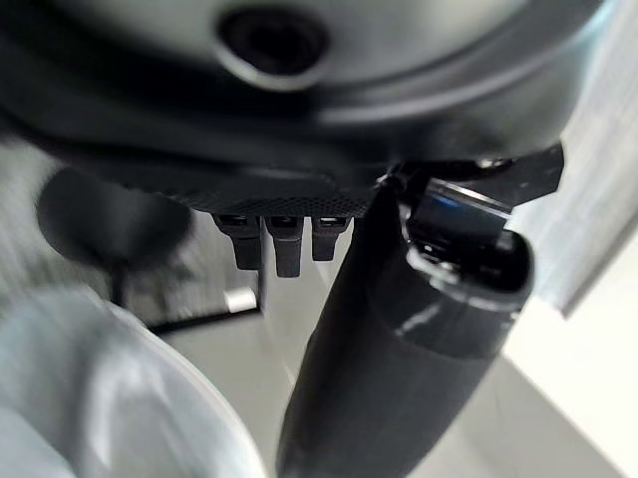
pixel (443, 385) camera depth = 7 centimetres.
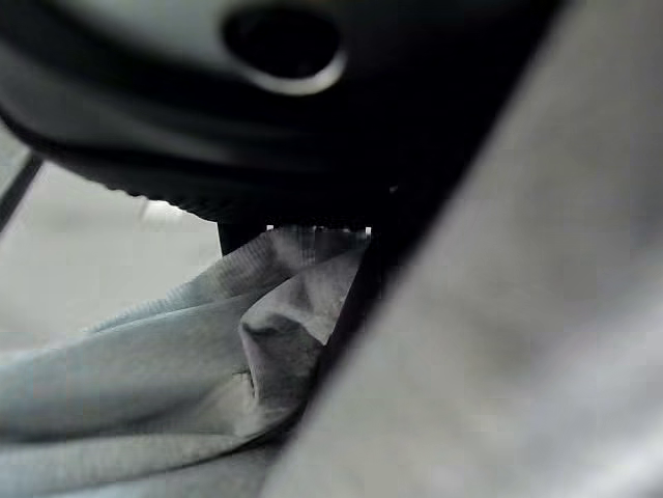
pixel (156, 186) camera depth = 7 centimetres.
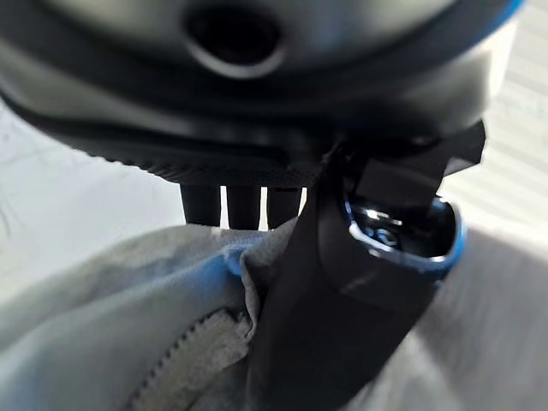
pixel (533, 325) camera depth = 7 centimetres.
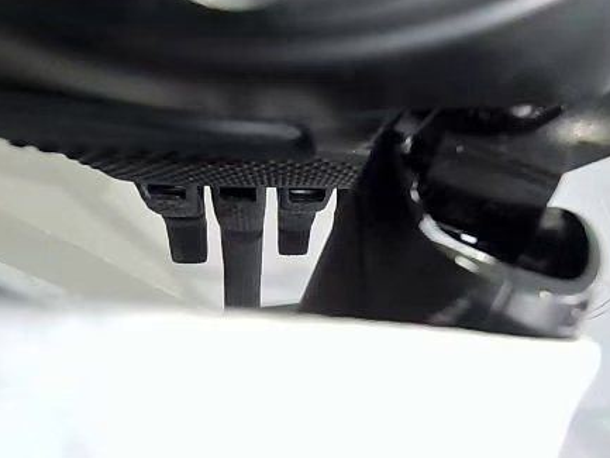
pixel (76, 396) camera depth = 6 centimetres.
